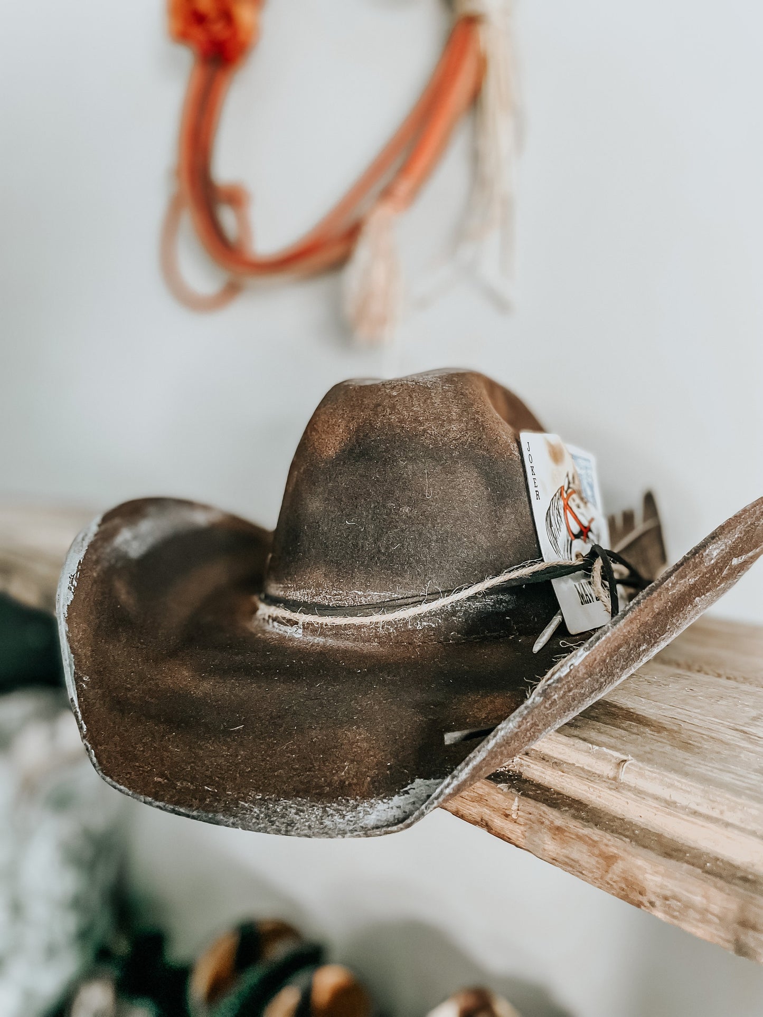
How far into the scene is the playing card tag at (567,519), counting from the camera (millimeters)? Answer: 386 millimetres
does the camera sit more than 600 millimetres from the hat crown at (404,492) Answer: no
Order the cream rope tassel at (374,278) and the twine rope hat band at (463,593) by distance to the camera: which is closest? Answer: the twine rope hat band
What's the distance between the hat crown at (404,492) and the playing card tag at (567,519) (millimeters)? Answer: 79 millimetres
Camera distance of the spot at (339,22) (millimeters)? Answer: 636 millimetres
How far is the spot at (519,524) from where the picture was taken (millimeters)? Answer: 368 millimetres
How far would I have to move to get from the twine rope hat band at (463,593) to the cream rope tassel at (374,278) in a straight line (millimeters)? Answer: 308 millimetres
